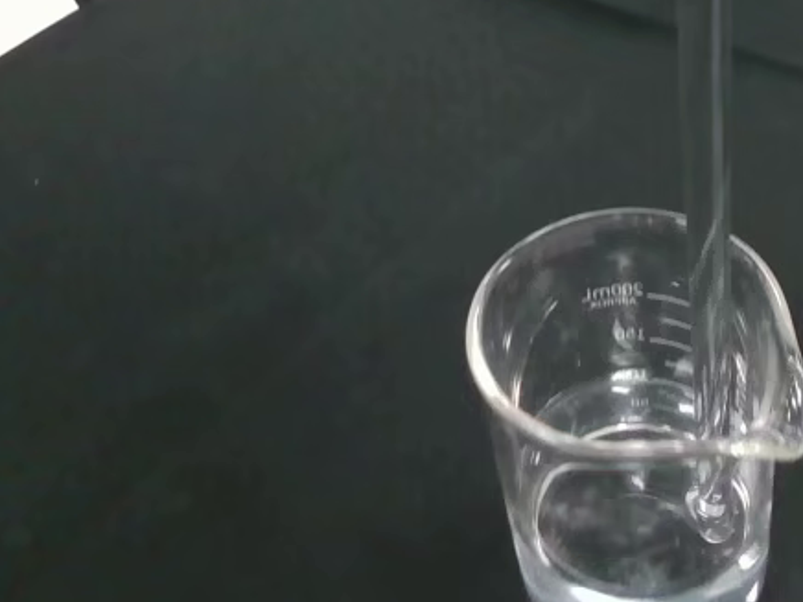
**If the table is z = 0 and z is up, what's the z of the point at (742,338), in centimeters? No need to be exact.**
8 cm

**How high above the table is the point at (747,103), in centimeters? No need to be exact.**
0 cm

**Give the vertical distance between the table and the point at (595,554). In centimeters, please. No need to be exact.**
5 cm

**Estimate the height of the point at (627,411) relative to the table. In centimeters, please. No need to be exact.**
3 cm

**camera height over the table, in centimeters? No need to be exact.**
28 cm

